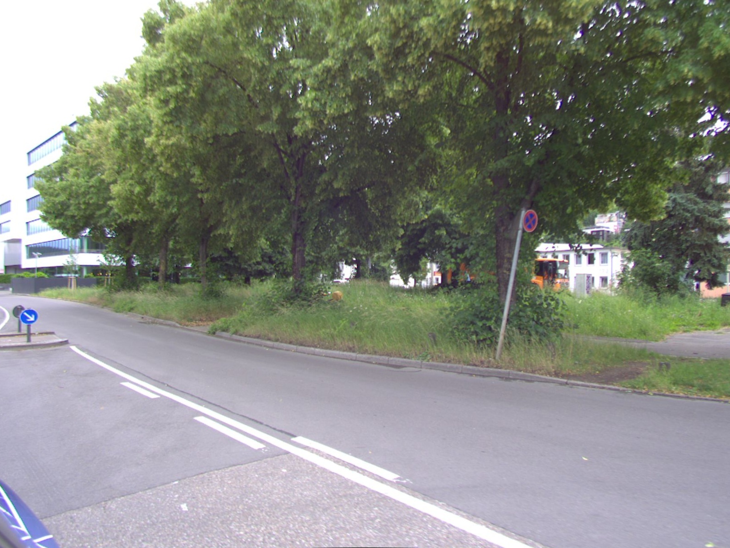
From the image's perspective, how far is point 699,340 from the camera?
13.0m

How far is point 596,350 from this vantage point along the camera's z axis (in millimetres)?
8562

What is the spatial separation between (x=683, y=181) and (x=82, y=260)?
62593mm

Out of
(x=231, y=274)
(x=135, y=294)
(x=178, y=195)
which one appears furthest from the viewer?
(x=231, y=274)

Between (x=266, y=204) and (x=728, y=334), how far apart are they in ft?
52.0

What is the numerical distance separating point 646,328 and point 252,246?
58.5 ft

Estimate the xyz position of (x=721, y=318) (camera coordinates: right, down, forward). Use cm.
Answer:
(1337, 163, 1704)

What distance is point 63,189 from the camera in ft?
84.4

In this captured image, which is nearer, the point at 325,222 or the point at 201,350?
the point at 201,350

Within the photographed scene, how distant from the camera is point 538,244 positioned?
1051 centimetres

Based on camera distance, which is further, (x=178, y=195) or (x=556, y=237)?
(x=178, y=195)

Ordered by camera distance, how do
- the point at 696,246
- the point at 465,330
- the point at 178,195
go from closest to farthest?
the point at 465,330
the point at 178,195
the point at 696,246

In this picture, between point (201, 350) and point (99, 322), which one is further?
point (99, 322)

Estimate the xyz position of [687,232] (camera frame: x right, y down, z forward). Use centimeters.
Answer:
(1501, -188, 2113)

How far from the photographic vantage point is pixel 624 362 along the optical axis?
9110mm

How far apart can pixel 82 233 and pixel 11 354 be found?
26.1m

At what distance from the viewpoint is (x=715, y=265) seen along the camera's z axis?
20.9 metres

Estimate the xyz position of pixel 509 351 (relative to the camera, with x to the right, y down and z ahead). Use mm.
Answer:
(2824, 1469, 8892)

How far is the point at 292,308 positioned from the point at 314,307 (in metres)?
0.78

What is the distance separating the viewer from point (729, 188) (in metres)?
22.0

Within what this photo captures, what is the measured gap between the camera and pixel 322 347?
1152 centimetres

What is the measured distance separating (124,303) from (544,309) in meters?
27.1

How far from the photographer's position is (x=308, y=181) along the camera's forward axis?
14.9 metres
